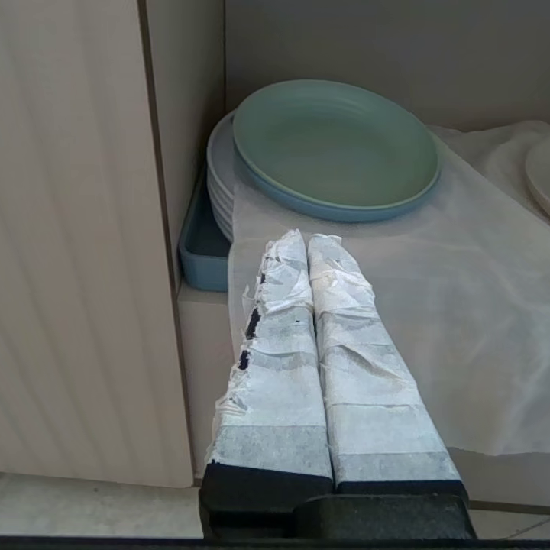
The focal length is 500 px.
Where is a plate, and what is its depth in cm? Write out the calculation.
Pixel: (336, 150)
Edges: (233, 128), (436, 174)
Size in the image = √((436 - 233)² + (174 - 128)²) = 208 px
Physical size ≈ 18.4 cm
Depth = focal length × physical size / size in the image = 500 × 18.4 / 208 = 44.2 cm
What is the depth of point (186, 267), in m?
0.391
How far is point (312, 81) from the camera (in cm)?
50.8
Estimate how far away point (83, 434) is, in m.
0.520
